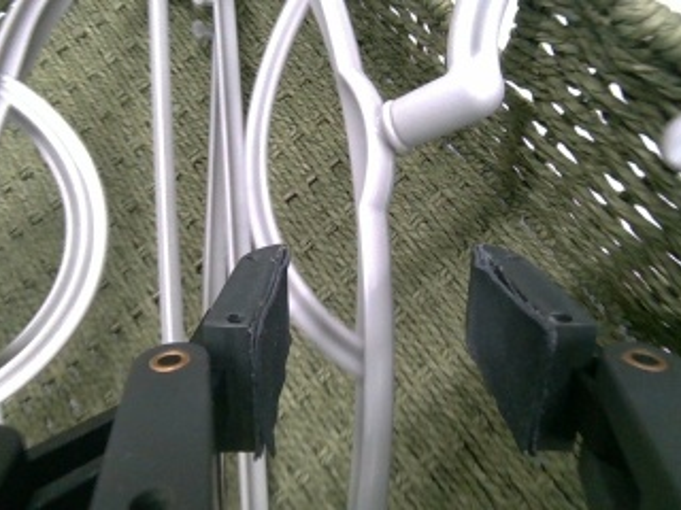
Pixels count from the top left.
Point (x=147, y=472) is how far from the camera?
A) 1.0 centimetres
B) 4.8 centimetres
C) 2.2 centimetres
B
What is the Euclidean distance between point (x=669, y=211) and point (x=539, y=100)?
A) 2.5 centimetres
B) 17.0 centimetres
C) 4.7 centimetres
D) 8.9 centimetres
C
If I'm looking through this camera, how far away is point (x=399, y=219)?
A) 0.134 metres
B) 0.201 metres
B
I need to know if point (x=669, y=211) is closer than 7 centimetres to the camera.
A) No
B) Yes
A
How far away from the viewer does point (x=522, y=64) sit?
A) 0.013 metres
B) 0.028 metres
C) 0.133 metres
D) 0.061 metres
C
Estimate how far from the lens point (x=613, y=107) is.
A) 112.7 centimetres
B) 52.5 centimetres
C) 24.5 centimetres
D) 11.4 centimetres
D
